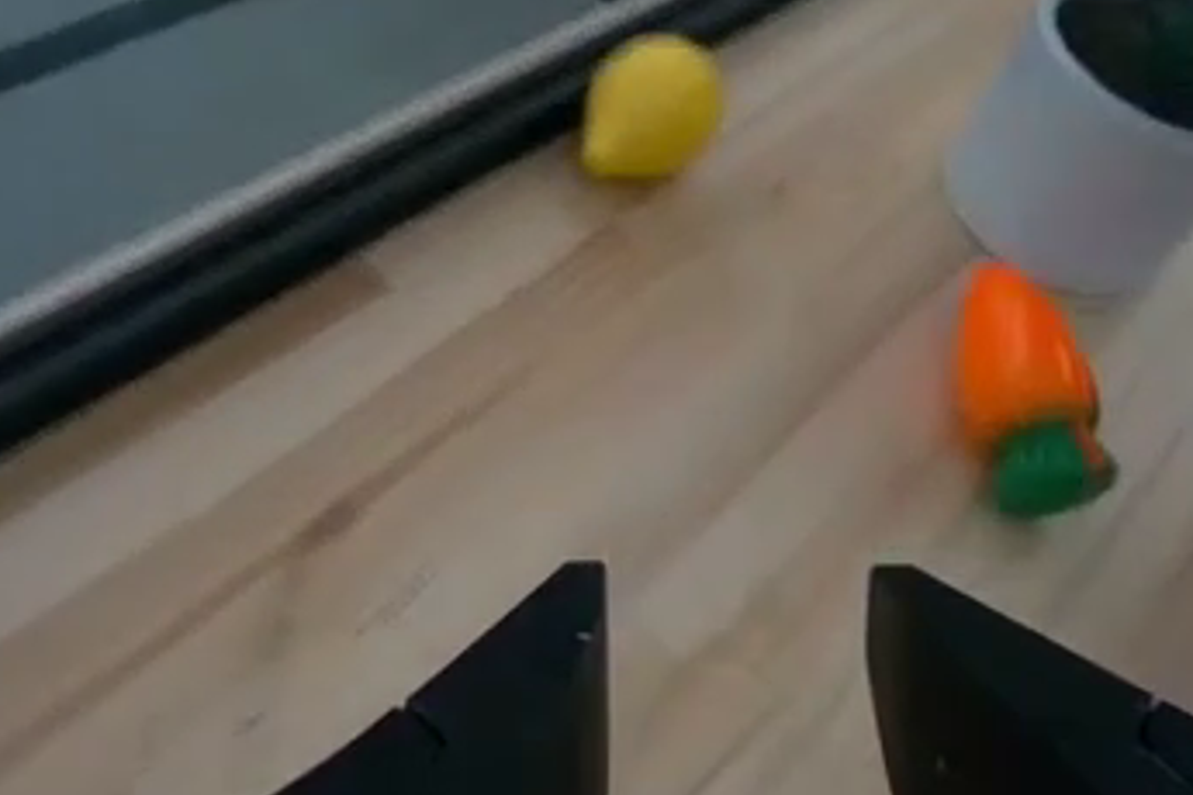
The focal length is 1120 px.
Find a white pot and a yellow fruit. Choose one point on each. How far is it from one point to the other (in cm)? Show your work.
White pot: at (1101, 146), depth ~ 36.7 cm
Yellow fruit: at (648, 105), depth ~ 36.8 cm
Difference in the image plane ~ 15.0 cm
Depth difference = 36.8 - 36.7 = 0.1 cm
Distance = sqrt(difference in the image plane**2 + depth difference**2) = sqrt(15.0**2 + 0.1**2) = 15.0 cm
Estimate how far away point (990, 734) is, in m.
0.08
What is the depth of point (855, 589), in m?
0.32
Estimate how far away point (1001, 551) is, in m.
0.34
